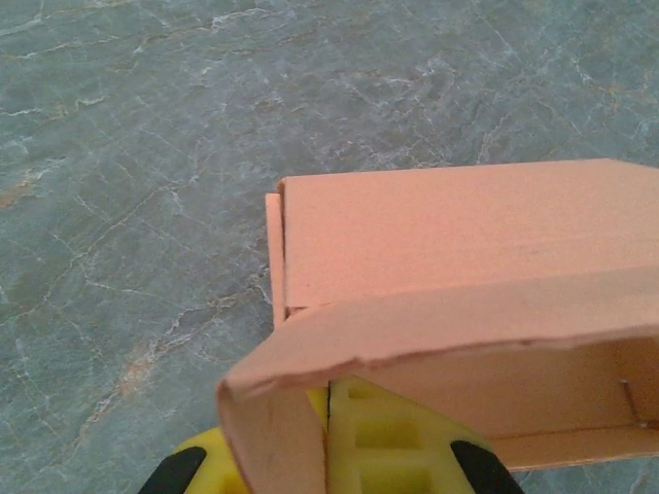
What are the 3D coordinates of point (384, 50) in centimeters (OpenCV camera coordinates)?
(4.0, -13.0, 26.6)

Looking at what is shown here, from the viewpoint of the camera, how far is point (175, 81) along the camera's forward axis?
22.3 cm

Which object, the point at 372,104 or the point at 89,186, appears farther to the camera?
the point at 372,104

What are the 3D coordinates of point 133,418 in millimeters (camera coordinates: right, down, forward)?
(-74, 66, 155)

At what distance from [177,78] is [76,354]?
15.2 centimetres

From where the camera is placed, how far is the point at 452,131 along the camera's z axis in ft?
0.817

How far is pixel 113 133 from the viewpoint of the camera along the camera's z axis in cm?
20.2

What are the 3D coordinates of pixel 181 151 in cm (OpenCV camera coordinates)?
(-7.3, -4.9, 20.6)

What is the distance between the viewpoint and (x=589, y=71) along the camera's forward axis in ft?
0.991

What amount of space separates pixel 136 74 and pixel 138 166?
0.197 ft

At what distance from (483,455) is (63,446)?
0.500 ft

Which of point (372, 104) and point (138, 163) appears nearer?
point (138, 163)

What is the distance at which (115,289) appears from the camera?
0.172 metres

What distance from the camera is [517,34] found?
30.3 centimetres

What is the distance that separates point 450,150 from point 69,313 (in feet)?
0.700

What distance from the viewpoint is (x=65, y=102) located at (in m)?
0.204

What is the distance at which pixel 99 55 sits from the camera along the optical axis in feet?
0.721

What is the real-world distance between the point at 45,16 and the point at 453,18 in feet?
0.864

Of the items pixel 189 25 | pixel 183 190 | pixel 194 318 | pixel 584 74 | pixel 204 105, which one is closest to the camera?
pixel 194 318

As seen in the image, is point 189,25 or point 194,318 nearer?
point 194,318

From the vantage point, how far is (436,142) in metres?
0.242

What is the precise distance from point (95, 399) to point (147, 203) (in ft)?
0.288

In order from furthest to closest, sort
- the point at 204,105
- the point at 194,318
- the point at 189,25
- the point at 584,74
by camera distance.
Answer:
the point at 584,74 > the point at 189,25 > the point at 204,105 > the point at 194,318
